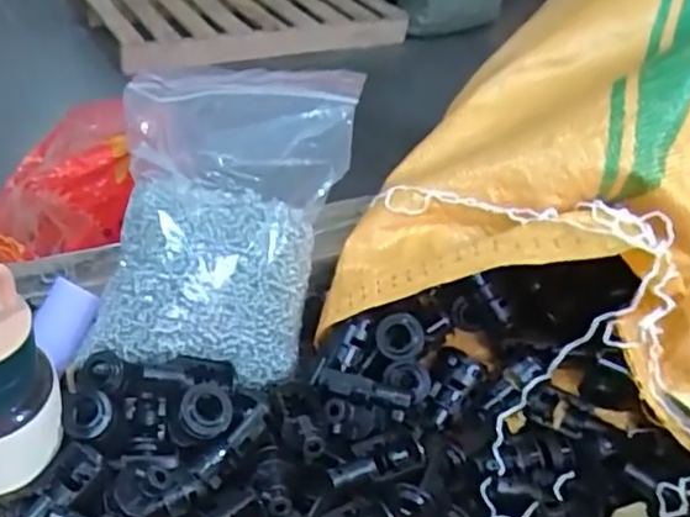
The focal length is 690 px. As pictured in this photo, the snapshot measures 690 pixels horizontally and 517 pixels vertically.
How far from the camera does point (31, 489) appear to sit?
1.062ft

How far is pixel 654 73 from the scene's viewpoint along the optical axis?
16.44 inches

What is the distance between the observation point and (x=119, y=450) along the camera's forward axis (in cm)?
35.1

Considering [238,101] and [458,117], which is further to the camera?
[458,117]

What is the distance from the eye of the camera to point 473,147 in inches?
17.97

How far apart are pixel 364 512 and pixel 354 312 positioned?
0.115 m

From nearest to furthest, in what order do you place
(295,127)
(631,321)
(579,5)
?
(631,321)
(295,127)
(579,5)

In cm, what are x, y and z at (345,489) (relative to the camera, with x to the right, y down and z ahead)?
(-0.1, 12.0, 36.0)

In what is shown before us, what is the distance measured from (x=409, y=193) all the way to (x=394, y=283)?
0.071 m

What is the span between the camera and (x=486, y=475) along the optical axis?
383 mm

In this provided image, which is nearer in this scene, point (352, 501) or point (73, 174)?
point (352, 501)

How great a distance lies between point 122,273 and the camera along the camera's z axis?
398mm

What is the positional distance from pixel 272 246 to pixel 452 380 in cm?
13.4

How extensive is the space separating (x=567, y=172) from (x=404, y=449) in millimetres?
176

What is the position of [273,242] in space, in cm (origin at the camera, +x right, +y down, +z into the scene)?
(-4.3, -0.9, 40.5)

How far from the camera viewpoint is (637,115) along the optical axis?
1.353ft

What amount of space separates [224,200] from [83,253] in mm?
127

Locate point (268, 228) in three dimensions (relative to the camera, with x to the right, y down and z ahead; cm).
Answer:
(-4.6, -1.7, 40.6)

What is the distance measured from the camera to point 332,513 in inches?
14.09

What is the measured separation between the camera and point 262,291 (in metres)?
0.399

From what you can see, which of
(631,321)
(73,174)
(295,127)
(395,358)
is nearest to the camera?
(631,321)

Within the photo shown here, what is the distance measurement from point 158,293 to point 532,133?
235 millimetres
